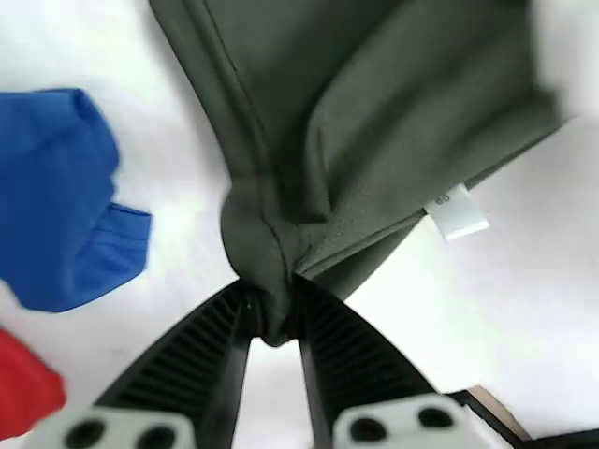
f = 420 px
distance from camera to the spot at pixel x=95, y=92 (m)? 0.165
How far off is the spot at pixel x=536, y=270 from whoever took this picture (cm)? 20.0
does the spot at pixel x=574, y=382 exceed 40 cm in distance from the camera No.
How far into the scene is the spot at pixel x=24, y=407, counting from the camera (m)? 0.217
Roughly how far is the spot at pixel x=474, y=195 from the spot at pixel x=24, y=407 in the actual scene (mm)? 244
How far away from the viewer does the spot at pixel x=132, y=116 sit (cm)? 16.9
